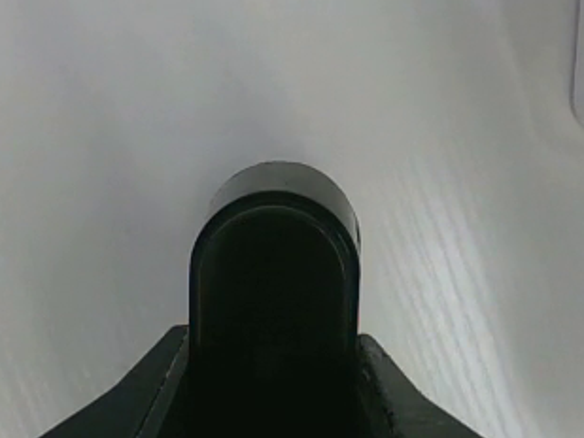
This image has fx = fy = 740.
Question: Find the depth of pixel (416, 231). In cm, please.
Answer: 22.3 cm

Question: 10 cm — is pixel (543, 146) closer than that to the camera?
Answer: no

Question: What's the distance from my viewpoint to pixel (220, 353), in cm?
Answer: 11.9 cm

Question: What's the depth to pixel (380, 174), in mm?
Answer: 223 mm

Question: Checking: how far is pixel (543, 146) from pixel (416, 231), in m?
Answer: 0.048 m

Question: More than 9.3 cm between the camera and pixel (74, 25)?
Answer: yes

